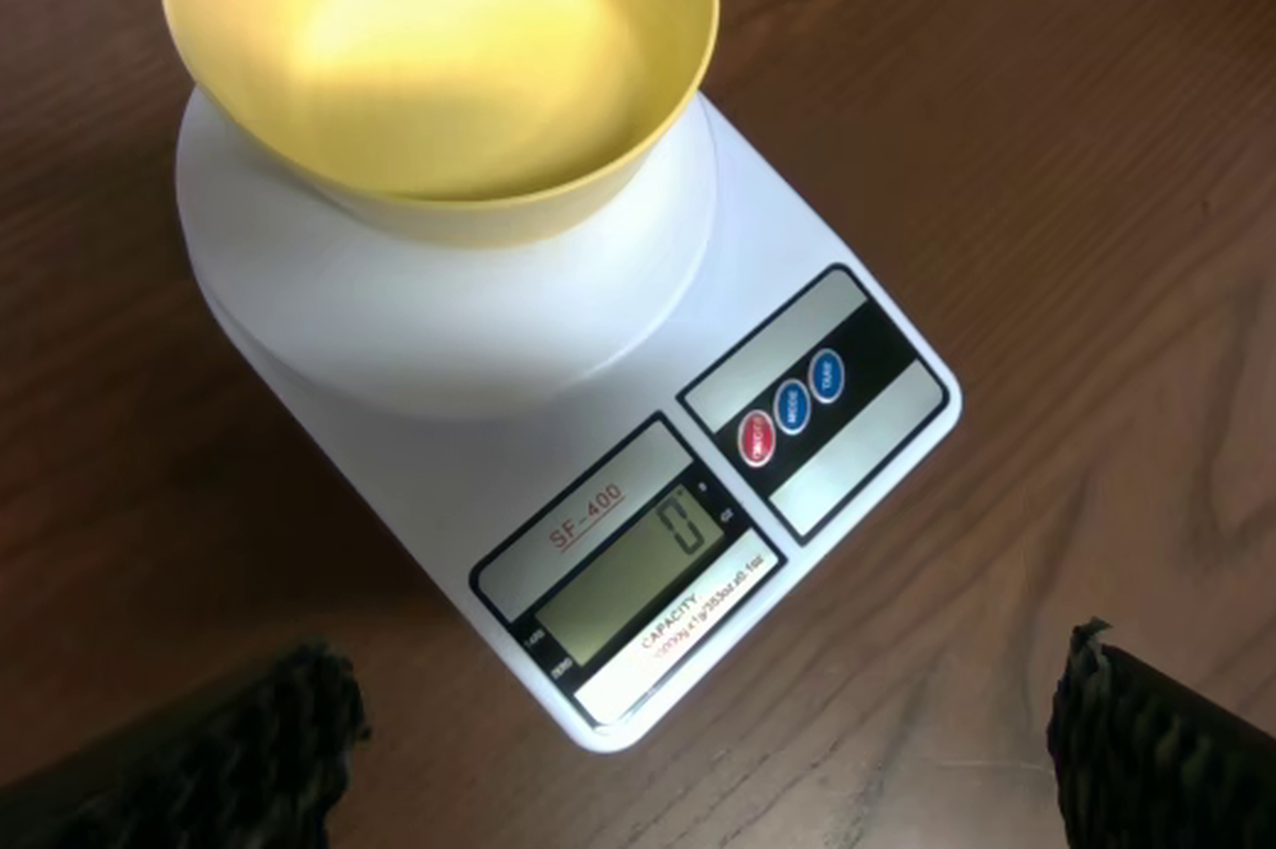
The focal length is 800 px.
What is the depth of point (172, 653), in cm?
20.4
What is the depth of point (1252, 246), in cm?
29.6
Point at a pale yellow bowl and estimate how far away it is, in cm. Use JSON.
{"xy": [465, 92], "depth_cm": 21.3}
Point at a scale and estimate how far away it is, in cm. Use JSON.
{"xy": [622, 406], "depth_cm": 21.8}
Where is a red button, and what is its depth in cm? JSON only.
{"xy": [759, 435], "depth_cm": 22.6}
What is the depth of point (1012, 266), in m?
0.28
